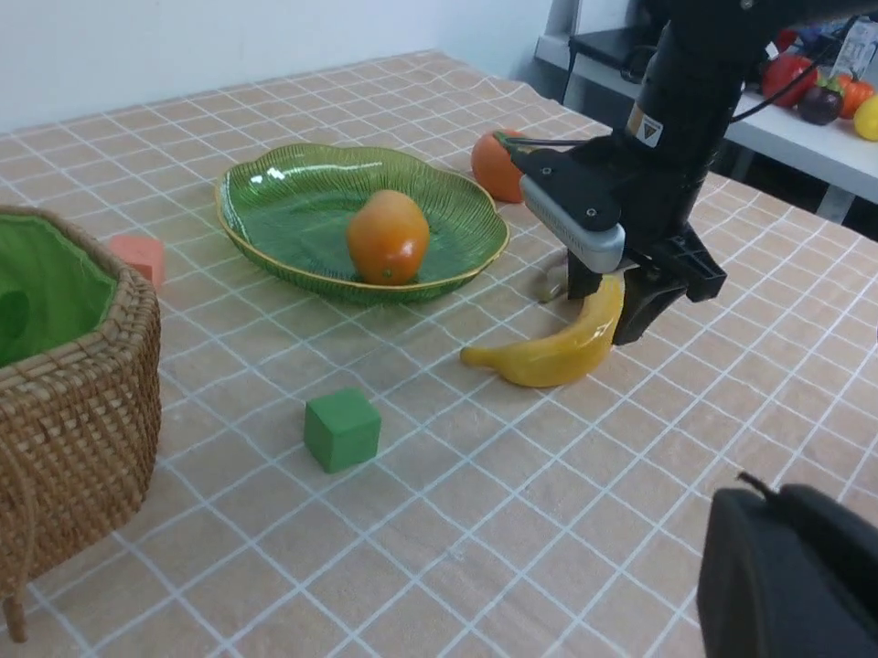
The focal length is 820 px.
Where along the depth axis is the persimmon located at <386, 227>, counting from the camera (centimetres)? 65.9 centimetres.
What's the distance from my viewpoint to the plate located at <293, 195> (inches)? 30.7 inches.
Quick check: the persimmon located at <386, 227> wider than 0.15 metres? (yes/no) No.
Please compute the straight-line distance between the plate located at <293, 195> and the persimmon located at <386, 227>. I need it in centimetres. 16.1 centimetres.
